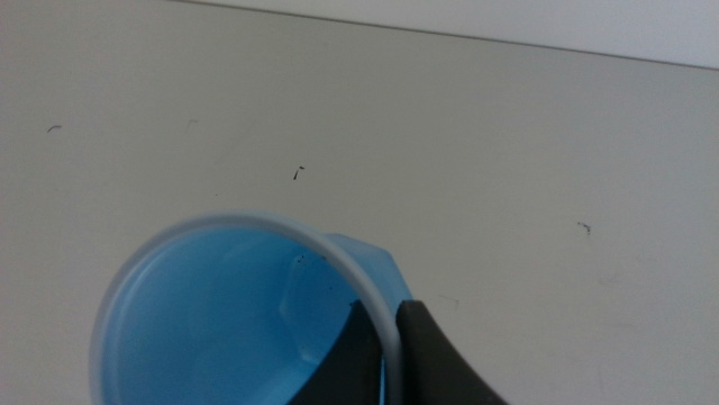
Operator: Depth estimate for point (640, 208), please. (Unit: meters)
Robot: 0.341 meters.
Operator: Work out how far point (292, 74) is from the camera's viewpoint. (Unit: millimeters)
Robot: 415 millimeters.
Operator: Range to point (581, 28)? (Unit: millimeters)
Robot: 358 millimeters.
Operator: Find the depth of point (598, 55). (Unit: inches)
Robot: 14.0 inches.
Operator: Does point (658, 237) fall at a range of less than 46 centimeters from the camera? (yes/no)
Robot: Yes.
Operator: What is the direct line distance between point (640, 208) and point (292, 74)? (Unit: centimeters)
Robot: 27.5 centimeters.
